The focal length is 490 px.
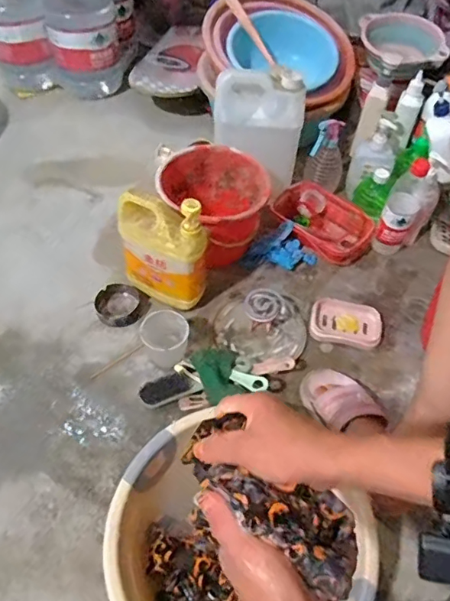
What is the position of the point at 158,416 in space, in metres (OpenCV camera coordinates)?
(-0.104, 0.183, 0.781)

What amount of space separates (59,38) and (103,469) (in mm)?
1011

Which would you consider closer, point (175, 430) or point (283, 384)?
point (175, 430)

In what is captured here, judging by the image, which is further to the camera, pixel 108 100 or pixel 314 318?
pixel 108 100

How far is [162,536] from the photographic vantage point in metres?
0.63

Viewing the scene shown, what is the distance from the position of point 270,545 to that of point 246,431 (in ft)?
0.27

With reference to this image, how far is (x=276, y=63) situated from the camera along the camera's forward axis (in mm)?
1150

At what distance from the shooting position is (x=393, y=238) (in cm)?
97.0

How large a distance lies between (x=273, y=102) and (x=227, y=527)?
0.80m

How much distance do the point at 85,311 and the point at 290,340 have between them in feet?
1.25

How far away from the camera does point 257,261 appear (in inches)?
39.26

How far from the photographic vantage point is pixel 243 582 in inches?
12.98

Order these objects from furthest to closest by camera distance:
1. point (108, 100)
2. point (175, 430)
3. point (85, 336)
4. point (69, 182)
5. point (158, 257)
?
point (108, 100) → point (69, 182) → point (85, 336) → point (158, 257) → point (175, 430)

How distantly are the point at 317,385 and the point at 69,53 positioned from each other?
0.99m

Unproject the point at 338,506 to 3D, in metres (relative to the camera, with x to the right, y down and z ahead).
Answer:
(0.090, 0.163, 0.387)

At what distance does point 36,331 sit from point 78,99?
71.9 centimetres

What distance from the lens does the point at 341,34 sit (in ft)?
3.93

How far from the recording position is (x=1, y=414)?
79.8 centimetres

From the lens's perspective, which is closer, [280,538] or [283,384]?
[280,538]

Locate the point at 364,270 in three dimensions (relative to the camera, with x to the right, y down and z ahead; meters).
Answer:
(0.288, -0.062, 1.004)

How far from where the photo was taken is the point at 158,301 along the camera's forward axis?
0.92 m

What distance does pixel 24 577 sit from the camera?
66.1cm

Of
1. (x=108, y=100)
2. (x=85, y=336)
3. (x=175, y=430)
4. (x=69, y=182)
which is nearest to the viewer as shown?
(x=175, y=430)
